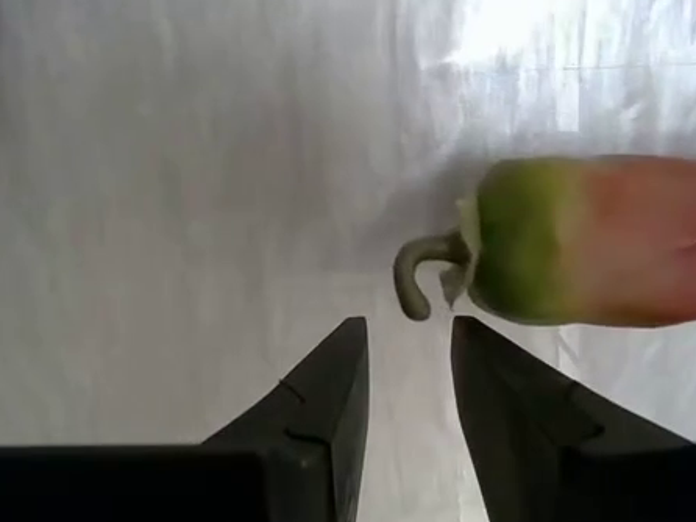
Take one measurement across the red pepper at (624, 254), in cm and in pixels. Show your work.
Real size ≈ 3.5 cm
Edge pixels: (623, 157), (626, 325)
Size in the image = √((626 − 623)² + (325 − 157)²) = 168 px
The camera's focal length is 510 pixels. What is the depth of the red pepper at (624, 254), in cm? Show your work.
Distance from the camera = focal length × real size ÷ size in the image = 510 × 3.5 ÷ 168 = 10.6 cm
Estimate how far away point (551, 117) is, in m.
0.122
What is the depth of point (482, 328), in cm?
9.8
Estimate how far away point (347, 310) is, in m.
0.140
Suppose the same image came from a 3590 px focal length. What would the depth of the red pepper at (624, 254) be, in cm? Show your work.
Distance from the camera = focal length × real size ÷ size in the image = 3590 × 3.5 ÷ 168 = 74.8 cm
